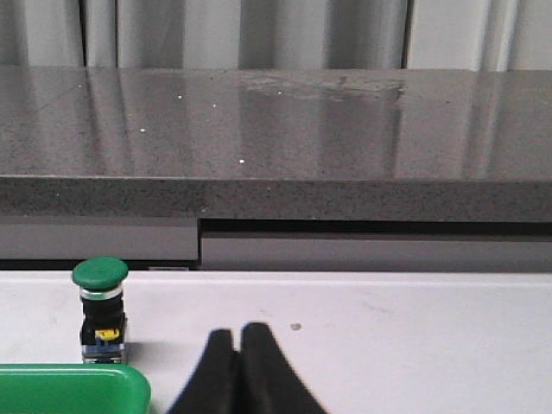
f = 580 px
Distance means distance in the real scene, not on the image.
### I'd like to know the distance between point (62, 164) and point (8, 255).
Roughly 105 millimetres.

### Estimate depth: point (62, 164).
Roughly 543 millimetres.

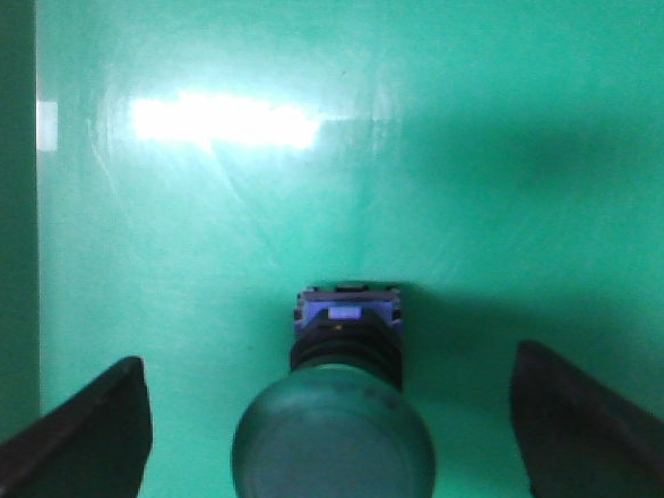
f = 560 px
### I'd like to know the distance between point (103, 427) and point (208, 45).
Roughly 121 millimetres.

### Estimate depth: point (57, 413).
Roughly 89 millimetres.

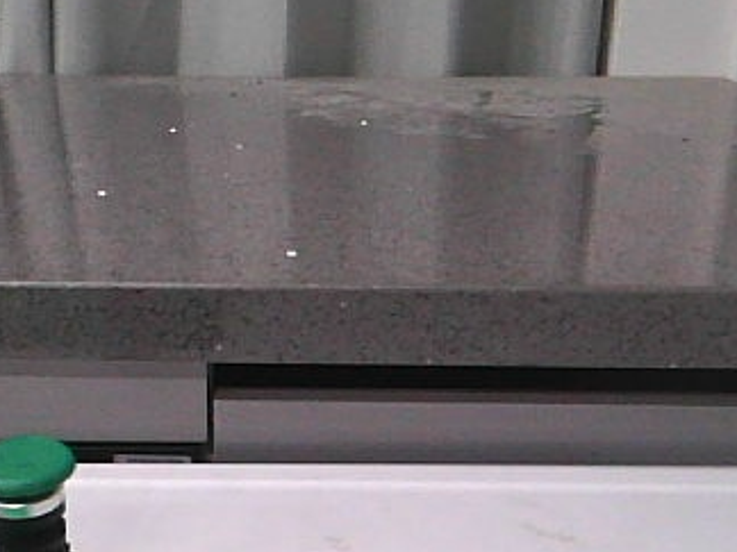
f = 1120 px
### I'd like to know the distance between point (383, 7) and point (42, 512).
Roughly 832 millimetres.

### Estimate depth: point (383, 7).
Roughly 1134 millimetres.

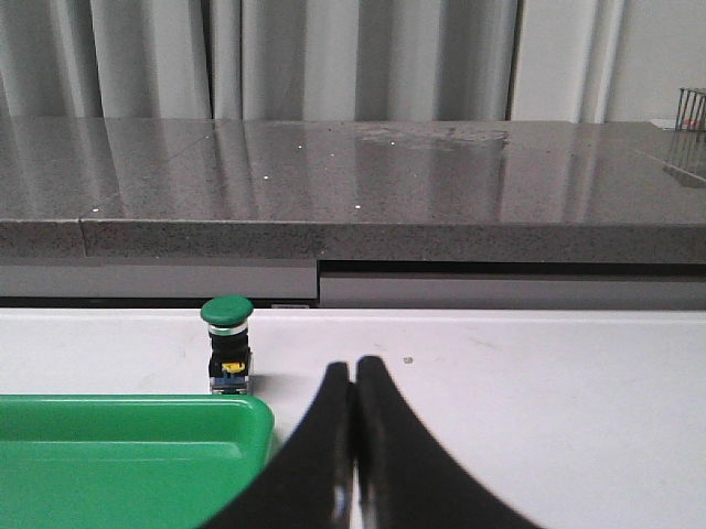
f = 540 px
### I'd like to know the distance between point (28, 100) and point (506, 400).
Roughly 1106 millimetres.

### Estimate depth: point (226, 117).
Roughly 1095 millimetres.

